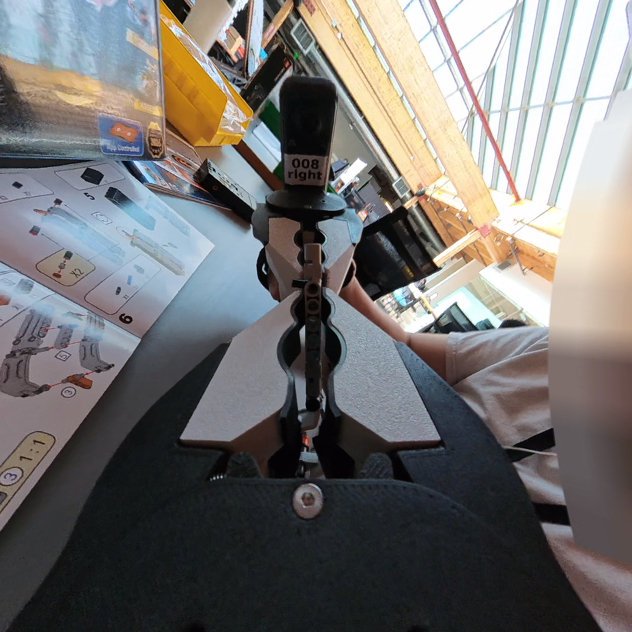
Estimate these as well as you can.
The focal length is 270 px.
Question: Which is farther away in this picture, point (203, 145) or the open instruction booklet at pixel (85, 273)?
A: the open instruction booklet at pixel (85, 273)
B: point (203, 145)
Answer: B

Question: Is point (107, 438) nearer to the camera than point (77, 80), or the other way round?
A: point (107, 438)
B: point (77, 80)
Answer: A

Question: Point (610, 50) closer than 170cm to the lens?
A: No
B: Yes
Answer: A

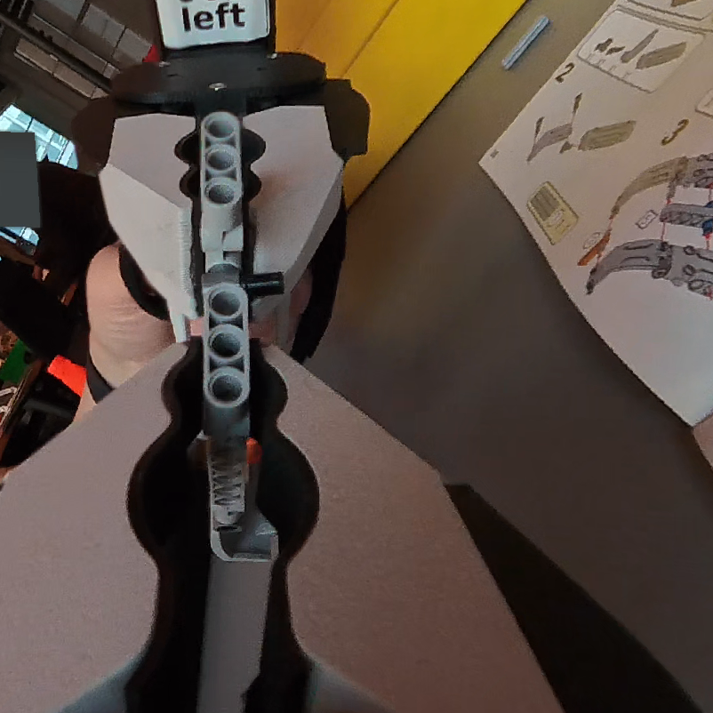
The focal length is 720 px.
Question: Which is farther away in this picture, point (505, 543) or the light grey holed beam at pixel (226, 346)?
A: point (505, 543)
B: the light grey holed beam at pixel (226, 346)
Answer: B

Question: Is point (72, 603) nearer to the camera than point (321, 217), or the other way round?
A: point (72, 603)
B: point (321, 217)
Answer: A

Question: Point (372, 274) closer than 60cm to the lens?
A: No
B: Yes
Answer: B

